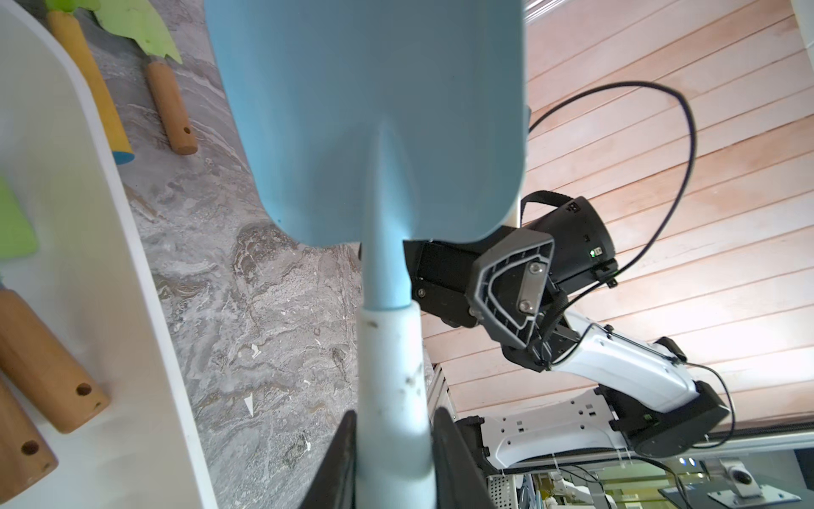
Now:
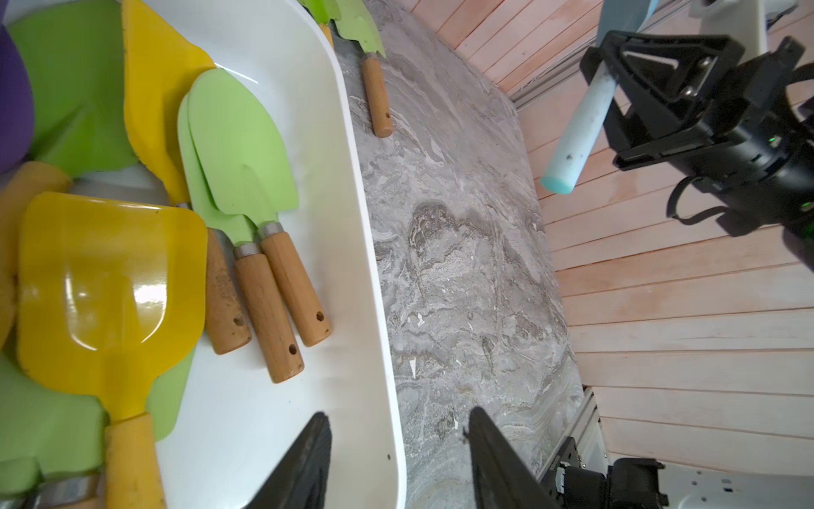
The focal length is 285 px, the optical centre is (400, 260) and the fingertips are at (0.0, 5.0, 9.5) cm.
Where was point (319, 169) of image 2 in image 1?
[69, 204]
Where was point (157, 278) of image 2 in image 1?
out of view
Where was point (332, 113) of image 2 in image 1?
[80, 133]
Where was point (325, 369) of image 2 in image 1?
[104, 451]
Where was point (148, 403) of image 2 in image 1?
out of view
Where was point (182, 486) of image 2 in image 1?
out of view
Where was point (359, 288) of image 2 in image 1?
[143, 345]
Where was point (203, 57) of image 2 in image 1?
out of view
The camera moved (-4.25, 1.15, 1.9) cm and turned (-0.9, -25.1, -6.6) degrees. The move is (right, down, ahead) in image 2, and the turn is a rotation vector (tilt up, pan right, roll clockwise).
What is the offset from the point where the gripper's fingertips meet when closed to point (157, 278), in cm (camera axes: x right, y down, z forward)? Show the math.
Match in image 1: out of view, so can't triangulate
Depth ≈ 14.7 cm
Right of the camera = (x − centre x) × depth ÷ focal length = (157 − 400) × 14.7 ÷ 285 = -12.5 cm
Down from the camera = (y − centre y) × depth ÷ focal length = (278 − 260) × 14.7 ÷ 285 = 0.9 cm
Offset = (right, down, depth) − fingertips = (-12.5, 0.9, 14.7) − (0.0, 5.0, 9.5) = (-12.5, -4.1, 5.2) cm
Between the fingers? no
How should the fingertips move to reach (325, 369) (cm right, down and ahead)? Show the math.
Match in image 1: (104, 451)
Lens distortion: small
With the camera's turn undone = (104, 451) rotated by (0.9, 25.1, 6.6) degrees = (279, 376)
Parallax in x = 279 − 325 = -46 px
Pixels from centre = 279 − 400 = -121 px
Depth = (focal length × move right − pixels from centre × move ahead) ÷ parallax = (285 × (-4.25) − (-121) × 1.9) ÷ (-46) = (-1211.25 − (-229.9)) ÷ (-46) = -981.35 ÷ (-46) = 21.3 cm
Right of the camera ≈ -5.5 cm
Down from the camera ≈ 7.6 cm
Offset = (right, down, depth) − fingertips = (-5.5, 7.6, 21.3) − (0.0, 5.0, 9.5) = (-5.5, 2.6, 11.8) cm
Between the fingers? no
